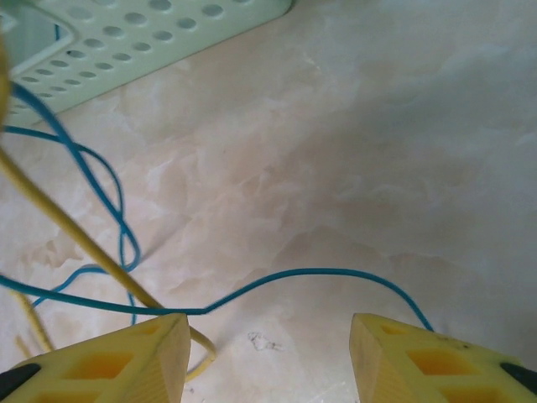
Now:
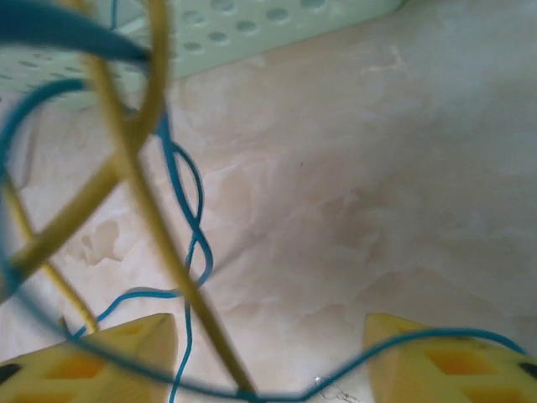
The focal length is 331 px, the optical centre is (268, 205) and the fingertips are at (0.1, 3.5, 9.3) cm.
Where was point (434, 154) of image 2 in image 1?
[324, 131]
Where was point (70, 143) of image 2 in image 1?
[27, 156]
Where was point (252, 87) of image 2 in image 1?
[181, 89]
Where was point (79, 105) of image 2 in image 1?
[32, 119]
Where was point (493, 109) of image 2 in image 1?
[365, 88]
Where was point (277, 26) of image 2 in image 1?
[189, 33]
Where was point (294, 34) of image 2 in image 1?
[206, 39]
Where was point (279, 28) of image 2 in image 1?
[191, 35]
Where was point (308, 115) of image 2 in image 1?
[227, 108]
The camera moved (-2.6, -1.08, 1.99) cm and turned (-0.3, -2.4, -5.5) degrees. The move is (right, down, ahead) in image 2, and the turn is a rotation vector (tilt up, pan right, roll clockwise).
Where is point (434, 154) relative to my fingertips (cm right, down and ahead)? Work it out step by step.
In image 1: (324, 131)
Lens distortion: small
Without the rotation = (324, 131) rotated by (0.3, 2.4, 5.5) degrees = (345, 135)
Shift in x = 345 - 434 = -89 px
Pixels from centre = 345 - 268 = 77 px
Depth = (focal length × move right - pixels from centre × move ahead) / shift = (331 × (-2.6) - 77 × 1.99) / (-89) = (-860.6 - 153.23) / (-89) = -1013.83 / (-89) = 11.4 cm
Right of the camera = (x - centre x) × depth / focal length = (434 - 268) × 11.4 / 331 = 5.7 cm
Down from the camera = (y - centre y) × depth / focal length = (154 - 205) × 11.4 / 331 = -1.8 cm
Offset = (right, down, depth) - fingertips = (5.7, -1.8, 11.4) - (0.1, 3.5, 9.3) = (5.6, -5.3, 2.1) cm
Between the fingers? no
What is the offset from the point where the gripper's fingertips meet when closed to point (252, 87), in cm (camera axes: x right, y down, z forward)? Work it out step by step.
In image 1: (181, 89)
Lens distortion: small
Without the rotation = (181, 89) rotated by (0.3, 2.4, 5.5) degrees = (207, 81)
Shift in x = 207 - 252 = -45 px
Pixels from centre = 207 - 268 = -61 px
Depth = (focal length × move right - pixels from centre × move ahead) / shift = (331 × (-2.6) - (-61) × 1.99) / (-45) = (-860.6 - (-121.39)) / (-45) = -739.21 / (-45) = 16.4 cm
Right of the camera = (x - centre x) × depth / focal length = (252 - 268) × 16.4 / 331 = -0.8 cm
Down from the camera = (y - centre y) × depth / focal length = (87 - 205) × 16.4 / 331 = -5.8 cm
Offset = (right, down, depth) - fingertips = (-0.8, -5.8, 16.4) - (0.1, 3.5, 9.3) = (-0.9, -9.3, 7.1) cm
Between the fingers? no
